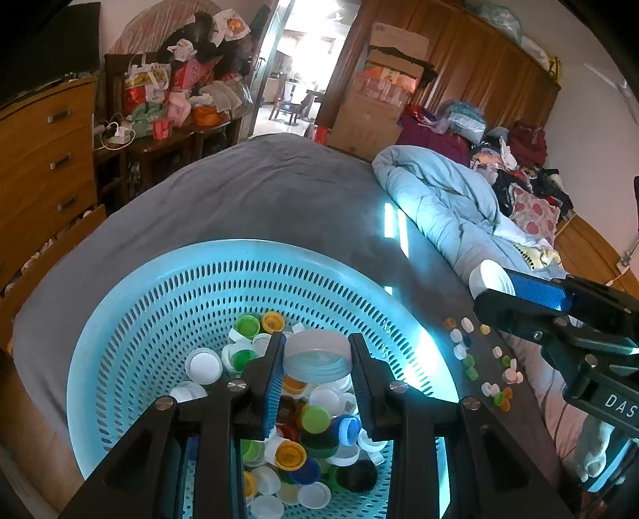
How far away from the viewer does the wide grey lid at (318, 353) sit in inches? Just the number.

3.8

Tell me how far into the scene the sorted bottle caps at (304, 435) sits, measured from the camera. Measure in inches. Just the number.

7.9

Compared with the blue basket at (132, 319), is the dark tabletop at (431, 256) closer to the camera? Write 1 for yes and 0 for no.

0

